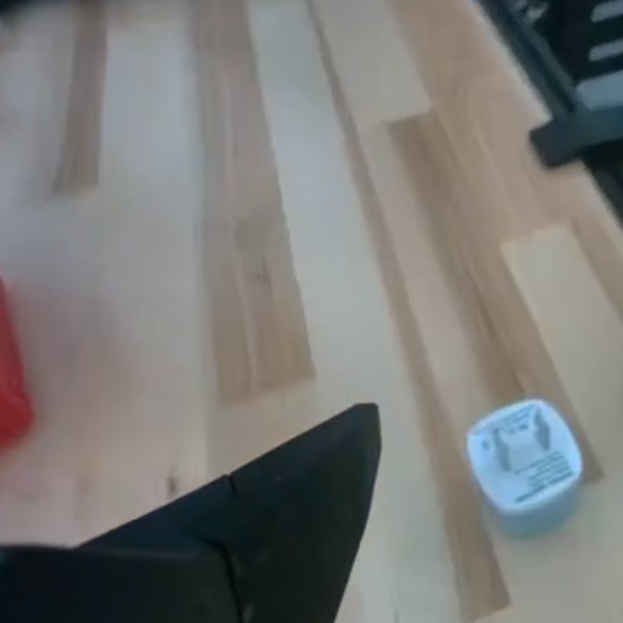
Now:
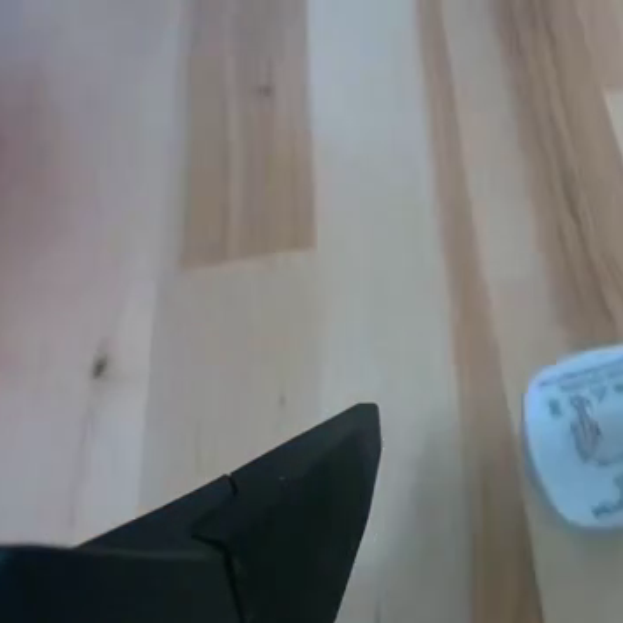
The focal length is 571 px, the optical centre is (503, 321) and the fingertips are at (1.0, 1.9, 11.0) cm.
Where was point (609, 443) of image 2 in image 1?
[520, 458]
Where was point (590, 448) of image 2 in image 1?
[509, 463]
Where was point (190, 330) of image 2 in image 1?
[234, 446]
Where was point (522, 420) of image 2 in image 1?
[468, 455]
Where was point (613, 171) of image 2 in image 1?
[511, 295]
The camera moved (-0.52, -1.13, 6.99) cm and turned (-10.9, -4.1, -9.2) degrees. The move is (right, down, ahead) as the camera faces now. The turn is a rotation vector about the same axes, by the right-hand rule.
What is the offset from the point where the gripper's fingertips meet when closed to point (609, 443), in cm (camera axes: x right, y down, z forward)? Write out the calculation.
Match in image 1: (520, 458)
Lens distortion: small
With the camera's turn undone = (520, 458) rotated by (10.9, 4.1, 9.2) degrees = (547, 352)
Shift in y = 352 - 443 = -91 px
Pixels from centre = 352 - 321 = 31 px
Depth = (focal length * move down - pixels from centre * move ahead) / shift = (571 * (-1.13) - 31 * 6.99) / (-91) = (-645.23 - 216.69) / (-91) = -861.92 / (-91) = 9.5 cm
Right of the camera = (x - centre x) * depth / focal length = (609 - 503) * 9.5 / 571 = 1.8 cm
Down from the camera = (y - centre y) * depth / focal length = (443 - 321) * 9.5 / 571 = 2.0 cm
Offset = (right, down, depth) - fingertips = (1.8, 2.0, 9.5) - (1.0, 1.9, 11.0) = (0.8, 0.1, -1.5) cm
If I closed now, would that point be between the fingertips? yes
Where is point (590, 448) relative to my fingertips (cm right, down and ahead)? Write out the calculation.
Match in image 1: (509, 463)
Lens distortion: small
With the camera's turn undone = (509, 463) rotated by (10.9, 4.1, 9.2) degrees = (536, 355)
Shift in y = 355 - 448 = -93 px
Pixels from centre = 355 - 321 = 34 px
Depth = (focal length * move down - pixels from centre * move ahead) / shift = (571 * (-1.13) - 34 * 6.99) / (-93) = (-645.23 - 237.66) / (-93) = -882.89 / (-93) = 9.5 cm
Right of the camera = (x - centre x) * depth / focal length = (590 - 503) * 9.5 / 571 = 1.4 cm
Down from the camera = (y - centre y) * depth / focal length = (448 - 321) * 9.5 / 571 = 2.1 cm
Offset = (right, down, depth) - fingertips = (1.4, 2.1, 9.5) - (1.0, 1.9, 11.0) = (0.4, 0.2, -1.5) cm
If I closed now, would that point be between the fingertips? yes
